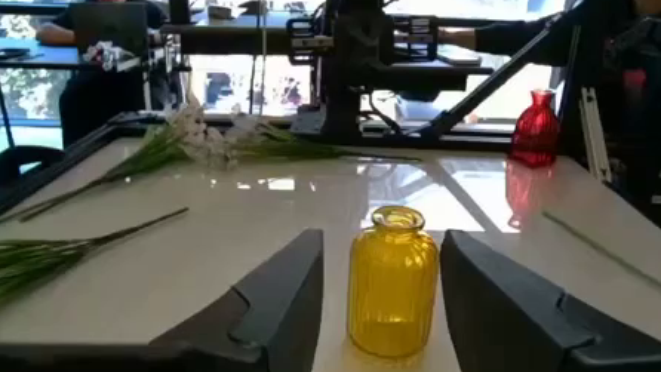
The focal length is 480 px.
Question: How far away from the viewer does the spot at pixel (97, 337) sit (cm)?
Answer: 36.5 cm

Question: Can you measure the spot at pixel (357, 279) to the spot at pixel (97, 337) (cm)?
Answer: 20.1 cm

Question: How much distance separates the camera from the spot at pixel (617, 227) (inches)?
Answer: 21.9 in

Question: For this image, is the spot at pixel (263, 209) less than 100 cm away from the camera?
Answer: yes

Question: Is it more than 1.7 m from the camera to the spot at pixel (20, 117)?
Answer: yes

